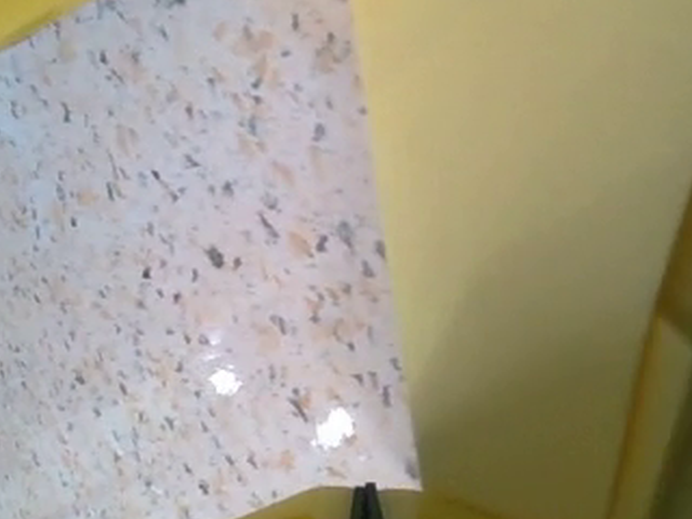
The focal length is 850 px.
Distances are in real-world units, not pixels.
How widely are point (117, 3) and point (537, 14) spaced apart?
0.075m

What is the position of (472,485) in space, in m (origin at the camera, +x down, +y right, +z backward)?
(0.024, 0.014, -0.092)

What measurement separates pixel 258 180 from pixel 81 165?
0.175 feet

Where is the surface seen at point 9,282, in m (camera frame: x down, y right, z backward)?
(0.005, -0.077, -0.196)

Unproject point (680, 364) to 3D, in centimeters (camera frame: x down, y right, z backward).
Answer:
(0.8, 2.7, -6.8)

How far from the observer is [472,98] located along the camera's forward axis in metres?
0.077

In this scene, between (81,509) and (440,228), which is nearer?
(440,228)

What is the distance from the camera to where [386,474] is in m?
0.107

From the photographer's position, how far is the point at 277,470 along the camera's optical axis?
12.7 cm

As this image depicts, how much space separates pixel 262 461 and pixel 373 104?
0.064m

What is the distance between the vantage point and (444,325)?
0.089 m

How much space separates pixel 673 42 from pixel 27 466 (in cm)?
20.9

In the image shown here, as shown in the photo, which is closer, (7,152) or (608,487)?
(608,487)

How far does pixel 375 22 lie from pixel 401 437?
49 mm

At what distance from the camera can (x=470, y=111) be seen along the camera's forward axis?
7.8 cm

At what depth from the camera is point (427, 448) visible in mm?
96

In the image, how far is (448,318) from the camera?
88mm

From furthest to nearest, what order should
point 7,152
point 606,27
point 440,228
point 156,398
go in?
point 7,152 > point 156,398 > point 440,228 > point 606,27

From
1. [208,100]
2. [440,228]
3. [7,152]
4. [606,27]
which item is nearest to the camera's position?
[606,27]

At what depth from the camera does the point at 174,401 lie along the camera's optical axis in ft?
0.481

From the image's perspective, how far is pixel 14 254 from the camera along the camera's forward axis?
0.187 meters

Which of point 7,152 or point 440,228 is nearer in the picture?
point 440,228

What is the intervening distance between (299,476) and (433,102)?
0.064 meters
